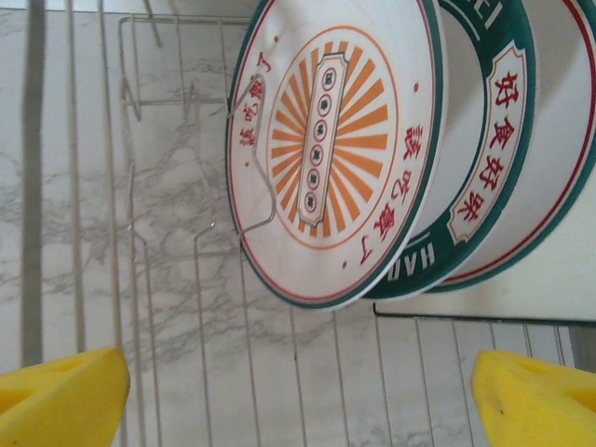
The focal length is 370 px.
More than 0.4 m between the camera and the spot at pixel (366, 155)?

nope

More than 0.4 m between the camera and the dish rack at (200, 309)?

nope

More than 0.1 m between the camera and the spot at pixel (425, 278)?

yep

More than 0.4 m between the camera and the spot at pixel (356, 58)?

nope

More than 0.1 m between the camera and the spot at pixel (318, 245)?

yep

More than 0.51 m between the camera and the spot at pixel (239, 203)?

nope

